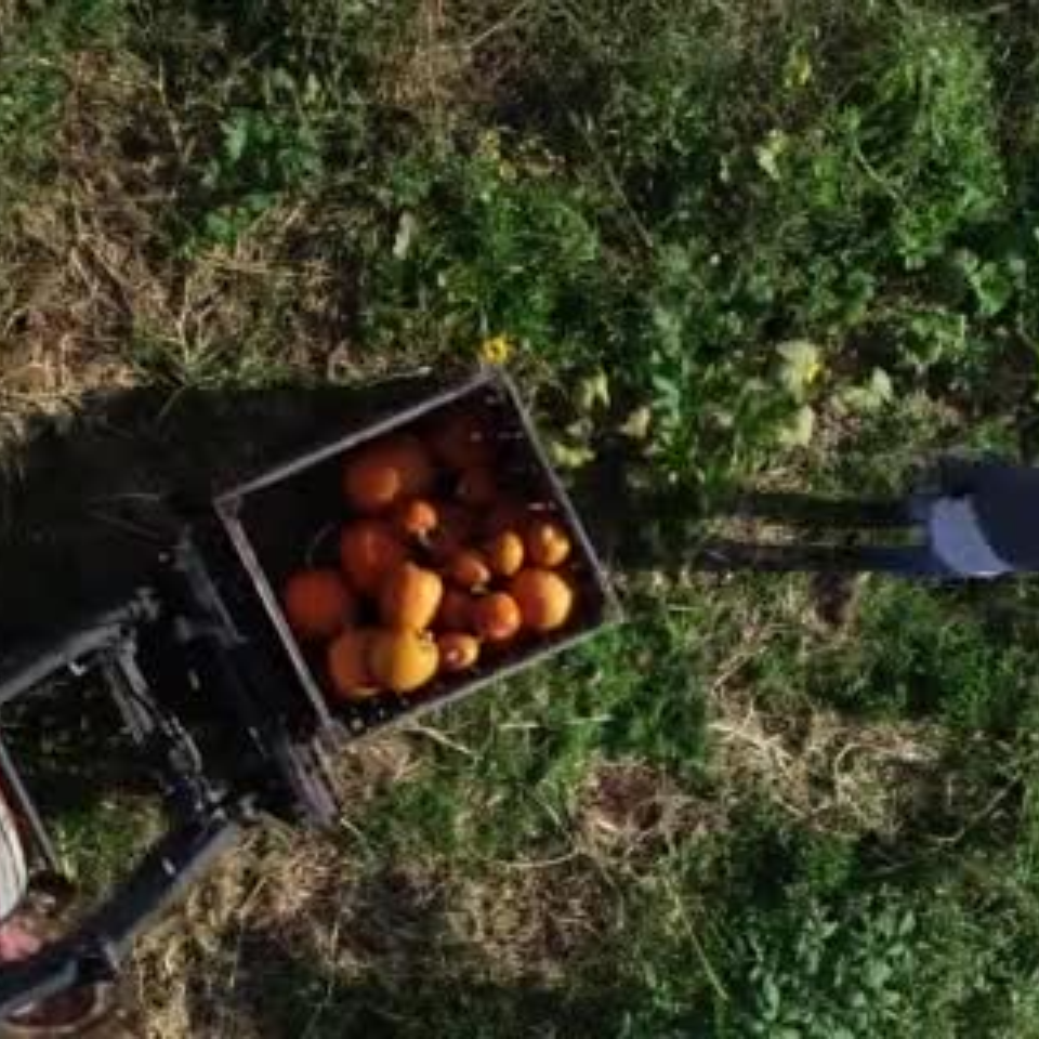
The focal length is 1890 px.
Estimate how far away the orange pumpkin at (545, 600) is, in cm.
446.1
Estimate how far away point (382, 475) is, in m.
4.64
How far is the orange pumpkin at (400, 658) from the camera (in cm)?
438.3
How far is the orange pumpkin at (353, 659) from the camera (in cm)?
447.3
